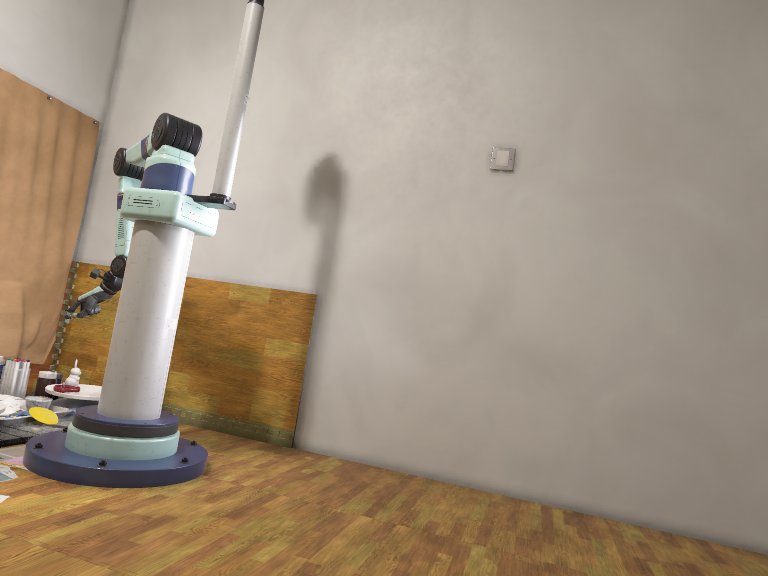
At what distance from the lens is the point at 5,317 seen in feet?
7.17

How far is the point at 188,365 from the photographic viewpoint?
229.3 centimetres

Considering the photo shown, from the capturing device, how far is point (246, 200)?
2.33 metres

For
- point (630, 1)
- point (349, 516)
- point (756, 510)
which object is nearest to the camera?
point (349, 516)

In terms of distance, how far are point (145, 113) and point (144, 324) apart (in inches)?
54.83

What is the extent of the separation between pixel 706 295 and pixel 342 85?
5.156 feet

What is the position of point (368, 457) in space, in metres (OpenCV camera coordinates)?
(-0.058, 0.629, 2.051)

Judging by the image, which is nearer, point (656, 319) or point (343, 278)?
point (656, 319)

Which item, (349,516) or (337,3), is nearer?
(349,516)

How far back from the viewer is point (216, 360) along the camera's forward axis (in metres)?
2.26

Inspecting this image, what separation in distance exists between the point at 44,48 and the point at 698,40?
2.51 m

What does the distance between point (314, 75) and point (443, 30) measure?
1.832ft

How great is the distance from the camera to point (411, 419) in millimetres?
2026

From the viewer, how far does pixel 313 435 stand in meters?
2.12

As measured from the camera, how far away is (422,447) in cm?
200.3

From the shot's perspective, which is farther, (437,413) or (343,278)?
(343,278)

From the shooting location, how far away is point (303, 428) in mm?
2134

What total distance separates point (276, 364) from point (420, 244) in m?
0.74

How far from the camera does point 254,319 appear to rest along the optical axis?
2.24m

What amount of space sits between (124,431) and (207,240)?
1.06 metres

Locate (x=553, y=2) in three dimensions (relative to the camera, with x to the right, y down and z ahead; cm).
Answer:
(63.9, -107.7, 208.4)

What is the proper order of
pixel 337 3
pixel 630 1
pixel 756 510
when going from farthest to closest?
pixel 337 3
pixel 630 1
pixel 756 510

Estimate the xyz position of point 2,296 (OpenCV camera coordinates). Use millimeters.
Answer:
(-1502, 33, 2176)
